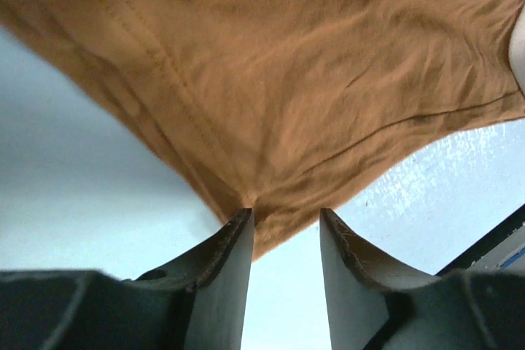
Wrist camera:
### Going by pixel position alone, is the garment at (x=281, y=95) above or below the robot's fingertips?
The garment at (x=281, y=95) appears above the robot's fingertips in the camera image.

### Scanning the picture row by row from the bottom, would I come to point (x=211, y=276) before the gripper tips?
Yes.

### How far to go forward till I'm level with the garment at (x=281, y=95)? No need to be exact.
That'd be 3 cm.

